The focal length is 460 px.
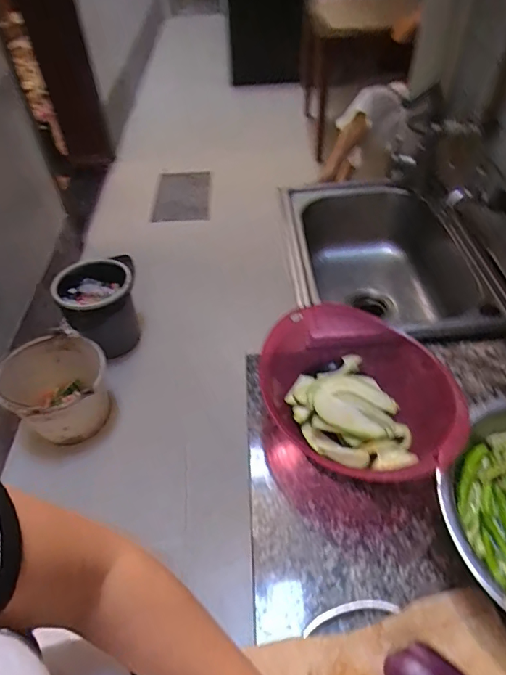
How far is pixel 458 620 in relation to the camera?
470 millimetres

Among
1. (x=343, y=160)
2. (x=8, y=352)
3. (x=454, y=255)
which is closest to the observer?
(x=454, y=255)

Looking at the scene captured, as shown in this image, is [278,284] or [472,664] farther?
[278,284]

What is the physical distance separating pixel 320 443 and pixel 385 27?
207.3cm

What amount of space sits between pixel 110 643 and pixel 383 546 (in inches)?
13.34

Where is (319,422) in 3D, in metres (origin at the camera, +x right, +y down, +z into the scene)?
(0.089, 0.114, 0.614)

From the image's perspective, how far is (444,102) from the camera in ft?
3.03

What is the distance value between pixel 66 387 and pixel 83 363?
11.0 cm

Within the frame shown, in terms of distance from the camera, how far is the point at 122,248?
2167 mm

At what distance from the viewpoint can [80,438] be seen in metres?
1.48

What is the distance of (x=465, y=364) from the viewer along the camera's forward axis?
705 mm

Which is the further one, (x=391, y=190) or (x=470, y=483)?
(x=391, y=190)

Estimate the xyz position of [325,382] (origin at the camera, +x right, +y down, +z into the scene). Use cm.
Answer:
(10.1, 6.3, 63.6)

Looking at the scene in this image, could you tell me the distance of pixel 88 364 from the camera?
5.080 feet

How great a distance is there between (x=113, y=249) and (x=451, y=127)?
1672mm

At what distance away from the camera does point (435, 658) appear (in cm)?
41.3

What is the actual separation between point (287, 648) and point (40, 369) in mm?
1294

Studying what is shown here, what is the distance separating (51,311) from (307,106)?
1861 millimetres

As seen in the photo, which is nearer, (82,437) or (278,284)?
(82,437)

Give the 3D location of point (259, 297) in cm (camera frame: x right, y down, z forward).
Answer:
(2.8, -18.5, 211.0)

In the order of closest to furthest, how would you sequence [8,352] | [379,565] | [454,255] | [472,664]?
[472,664]
[379,565]
[454,255]
[8,352]

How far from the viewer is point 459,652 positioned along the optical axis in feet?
1.49

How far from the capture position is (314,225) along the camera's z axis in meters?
1.11
